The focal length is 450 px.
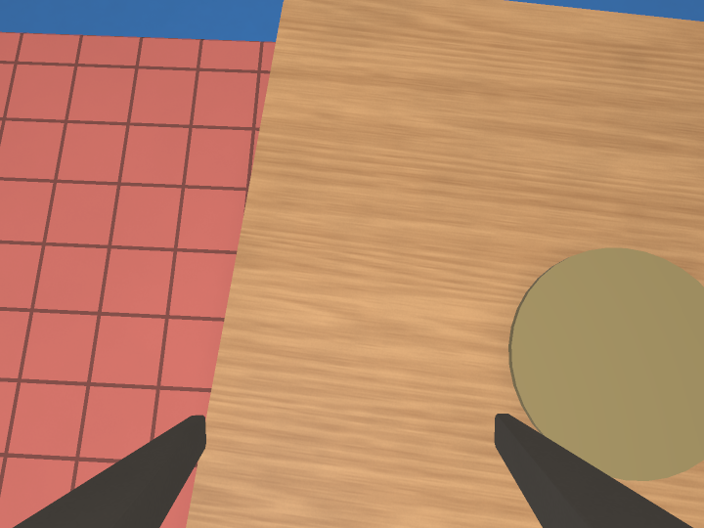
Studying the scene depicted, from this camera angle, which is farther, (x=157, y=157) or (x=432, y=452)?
(x=157, y=157)

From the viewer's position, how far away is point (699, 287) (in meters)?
0.20

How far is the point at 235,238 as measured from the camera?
8.44 inches

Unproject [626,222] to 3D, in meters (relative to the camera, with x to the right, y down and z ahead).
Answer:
(0.130, -0.020, 0.211)

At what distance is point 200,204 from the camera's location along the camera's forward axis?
8.57 inches

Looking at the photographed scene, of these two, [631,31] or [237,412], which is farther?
[631,31]

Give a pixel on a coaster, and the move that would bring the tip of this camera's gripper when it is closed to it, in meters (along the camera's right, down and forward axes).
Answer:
[614, 362], offset (0.116, -0.008, 0.058)

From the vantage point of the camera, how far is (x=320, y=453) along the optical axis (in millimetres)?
194

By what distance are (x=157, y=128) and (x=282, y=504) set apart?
18.8 cm

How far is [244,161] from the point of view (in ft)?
0.73

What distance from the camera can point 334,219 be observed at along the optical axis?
21.3cm

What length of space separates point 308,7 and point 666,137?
0.19m

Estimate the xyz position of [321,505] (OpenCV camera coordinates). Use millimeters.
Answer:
(-13, 103, 190)

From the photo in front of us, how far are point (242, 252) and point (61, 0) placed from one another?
1484 millimetres

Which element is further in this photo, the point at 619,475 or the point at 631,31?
the point at 631,31

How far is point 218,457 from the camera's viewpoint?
194 millimetres

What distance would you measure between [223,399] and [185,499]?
0.04m

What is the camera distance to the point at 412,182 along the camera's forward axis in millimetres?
216
